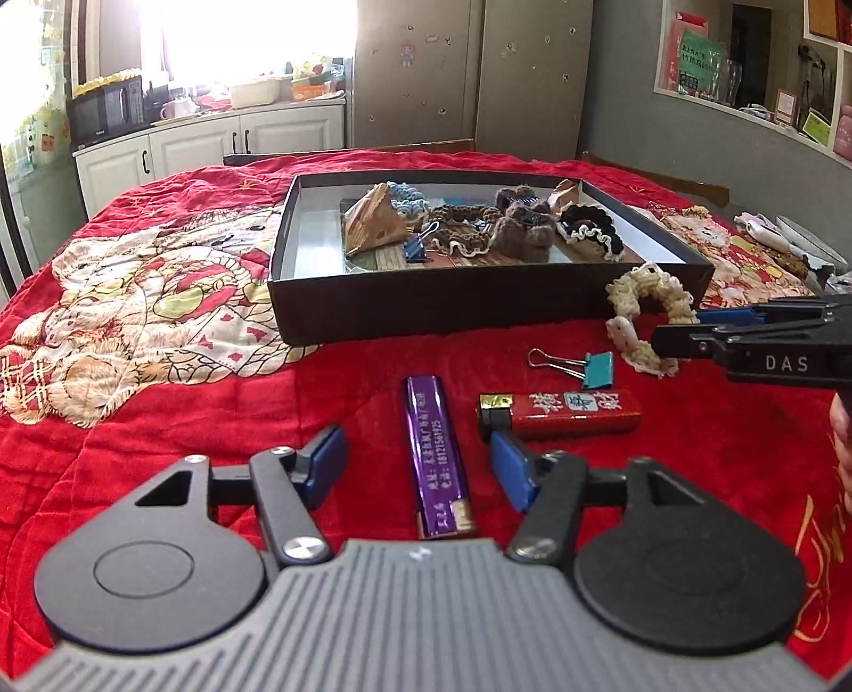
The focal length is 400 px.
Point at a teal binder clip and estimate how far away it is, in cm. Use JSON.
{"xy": [586, 368], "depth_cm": 20.7}
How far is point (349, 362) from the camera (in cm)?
20.7
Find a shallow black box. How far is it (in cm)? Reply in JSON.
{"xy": [480, 304], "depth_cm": 22.2}
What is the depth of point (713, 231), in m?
0.452
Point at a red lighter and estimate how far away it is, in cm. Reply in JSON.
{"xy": [565, 413], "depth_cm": 17.1}
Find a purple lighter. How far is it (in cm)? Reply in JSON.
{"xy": [437, 453], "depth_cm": 15.3}
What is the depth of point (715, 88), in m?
0.819
